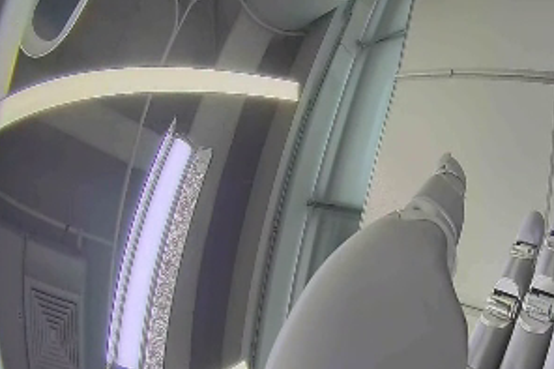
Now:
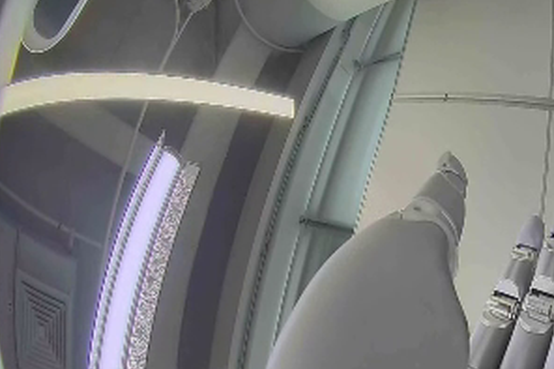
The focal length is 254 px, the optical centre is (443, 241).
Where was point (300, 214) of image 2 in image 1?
[307, 197]
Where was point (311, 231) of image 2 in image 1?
[319, 213]
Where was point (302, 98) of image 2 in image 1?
[305, 81]
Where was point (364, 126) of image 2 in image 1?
[369, 106]
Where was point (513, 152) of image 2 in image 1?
[521, 128]
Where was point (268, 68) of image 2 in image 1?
[270, 52]
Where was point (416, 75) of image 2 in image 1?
[421, 53]
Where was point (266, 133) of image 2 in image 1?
[271, 118]
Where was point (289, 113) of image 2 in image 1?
[293, 96]
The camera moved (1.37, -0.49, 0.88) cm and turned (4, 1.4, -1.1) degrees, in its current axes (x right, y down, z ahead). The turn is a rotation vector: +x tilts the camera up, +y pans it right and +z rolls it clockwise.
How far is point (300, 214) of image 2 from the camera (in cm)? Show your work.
Same point in image 1: (307, 197)
Lens distortion: too large to triangulate
Estimated depth ≈ 177.3 cm
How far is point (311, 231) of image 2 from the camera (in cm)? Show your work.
Same point in image 1: (319, 213)
Lens distortion: too large to triangulate
Estimated depth ≈ 180.5 cm
